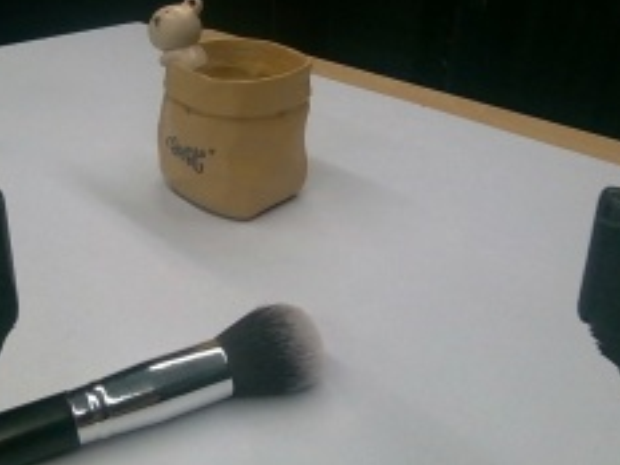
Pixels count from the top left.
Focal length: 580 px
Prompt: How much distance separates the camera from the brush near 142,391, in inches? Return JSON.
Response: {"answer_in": 7.2}

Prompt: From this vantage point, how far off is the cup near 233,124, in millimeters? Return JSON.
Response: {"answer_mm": 280}

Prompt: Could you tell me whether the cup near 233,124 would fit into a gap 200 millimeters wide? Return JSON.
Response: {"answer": true}

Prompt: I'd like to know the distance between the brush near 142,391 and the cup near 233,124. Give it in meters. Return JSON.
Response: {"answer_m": 0.137}

